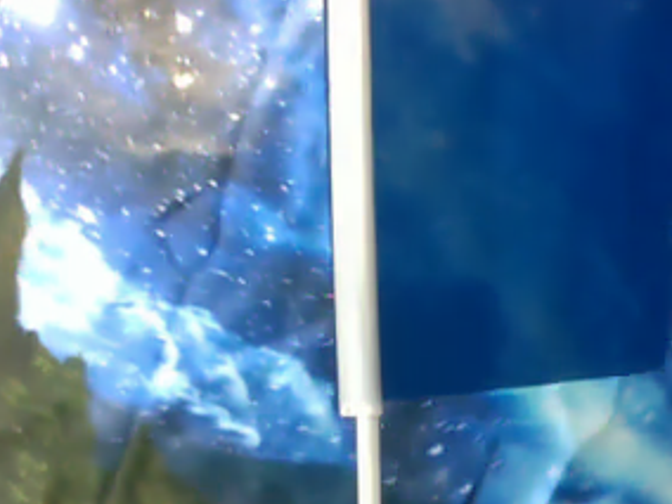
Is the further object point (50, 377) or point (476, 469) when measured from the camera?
point (50, 377)

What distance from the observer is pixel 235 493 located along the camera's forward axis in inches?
21.22

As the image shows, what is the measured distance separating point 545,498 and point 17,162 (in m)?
0.307

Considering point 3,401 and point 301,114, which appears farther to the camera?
point 3,401

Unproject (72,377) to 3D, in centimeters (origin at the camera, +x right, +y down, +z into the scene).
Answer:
(-13.4, 6.4, 55.0)

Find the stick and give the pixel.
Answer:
(351, 221)

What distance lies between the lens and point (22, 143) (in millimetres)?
540

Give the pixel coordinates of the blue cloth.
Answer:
(512,147)

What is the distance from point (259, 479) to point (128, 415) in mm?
74

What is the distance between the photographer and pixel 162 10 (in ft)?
1.698

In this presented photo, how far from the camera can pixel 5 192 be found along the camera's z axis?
0.545 meters

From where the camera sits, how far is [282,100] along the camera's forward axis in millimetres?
510

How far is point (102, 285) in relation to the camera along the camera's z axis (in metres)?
0.540

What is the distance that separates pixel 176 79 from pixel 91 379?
0.158 metres

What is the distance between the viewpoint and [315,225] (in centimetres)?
51.4

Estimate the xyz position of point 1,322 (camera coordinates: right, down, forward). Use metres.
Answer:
(-0.170, 0.036, 0.554)

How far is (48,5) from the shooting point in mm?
529

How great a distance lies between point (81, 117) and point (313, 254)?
132mm

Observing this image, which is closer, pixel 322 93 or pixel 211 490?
pixel 322 93
